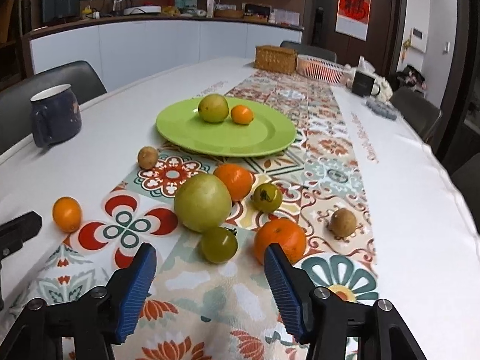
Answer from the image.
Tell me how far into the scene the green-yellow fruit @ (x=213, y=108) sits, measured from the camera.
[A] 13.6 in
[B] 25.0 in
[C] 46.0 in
A
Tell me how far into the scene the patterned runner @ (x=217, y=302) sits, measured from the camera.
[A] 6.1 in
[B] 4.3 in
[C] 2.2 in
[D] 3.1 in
A
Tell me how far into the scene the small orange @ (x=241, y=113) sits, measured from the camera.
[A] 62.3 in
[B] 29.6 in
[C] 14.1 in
C
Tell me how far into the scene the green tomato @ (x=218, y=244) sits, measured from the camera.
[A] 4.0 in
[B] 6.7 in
B
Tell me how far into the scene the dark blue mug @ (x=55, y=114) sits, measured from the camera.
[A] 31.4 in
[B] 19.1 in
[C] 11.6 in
C
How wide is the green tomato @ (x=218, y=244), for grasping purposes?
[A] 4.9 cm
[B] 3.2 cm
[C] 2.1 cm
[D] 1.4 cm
B
